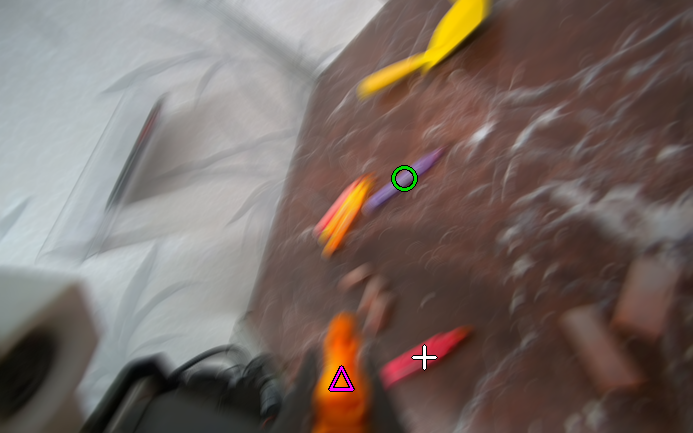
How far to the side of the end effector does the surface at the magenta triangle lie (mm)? right by 2
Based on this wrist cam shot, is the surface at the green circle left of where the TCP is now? No.
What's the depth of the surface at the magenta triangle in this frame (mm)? 69
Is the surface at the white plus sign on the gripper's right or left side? right
